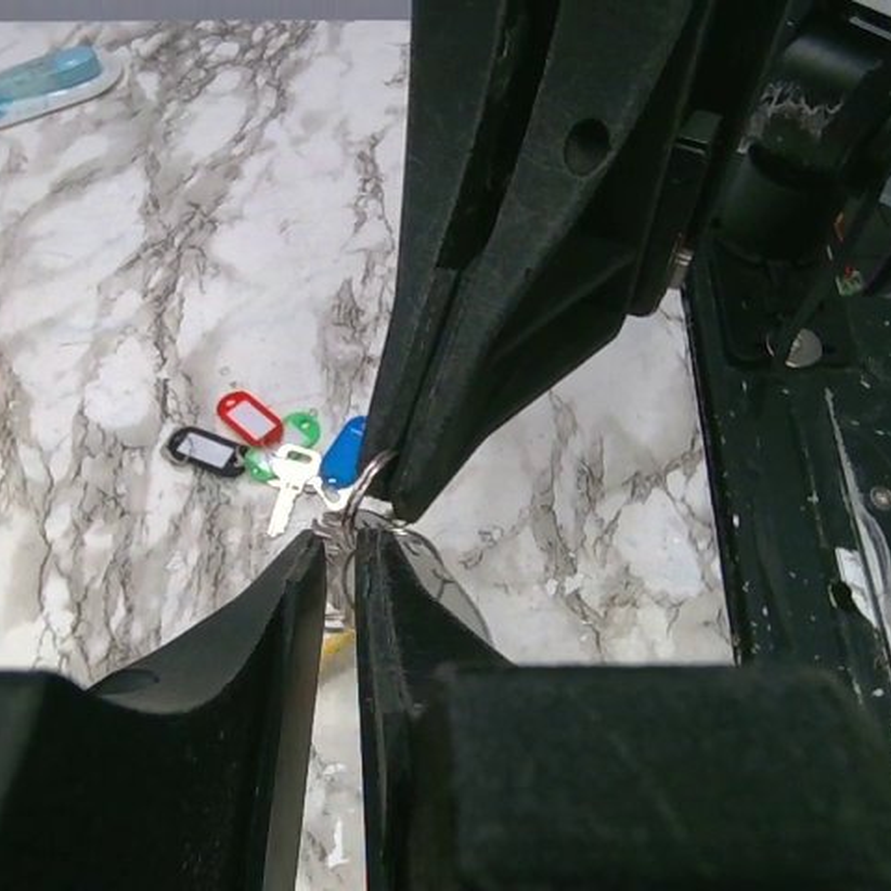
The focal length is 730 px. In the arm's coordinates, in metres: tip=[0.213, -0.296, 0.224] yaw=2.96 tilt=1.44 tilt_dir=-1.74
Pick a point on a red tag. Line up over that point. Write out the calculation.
Red tag: pixel (240, 409)
Where the gripper would land: (390, 744)
Offset right in the picture ≈ -0.083 m
Offset up in the picture ≈ 0.181 m
Picture right, in the arm's axes = (cos(yaw), sin(yaw)) = (cos(2.96), sin(2.96)) = (-0.984, 0.181)
Picture up, in the arm's axes = (-sin(yaw), cos(yaw)) = (-0.181, -0.984)
Move = offset right × picture right + offset up × picture up = -0.083 × (-0.984, 0.181) + 0.181 × (-0.181, -0.984) = (0.049, -0.193) m
Target = tip + move = (0.213, -0.296) + (0.049, -0.193) = (0.262, -0.489) m
Distance to move = √(0.049² + (-0.193)²) = 0.199 m
Lined up already (within 0.02 m)? 0.199 ≥ 0.02, so no
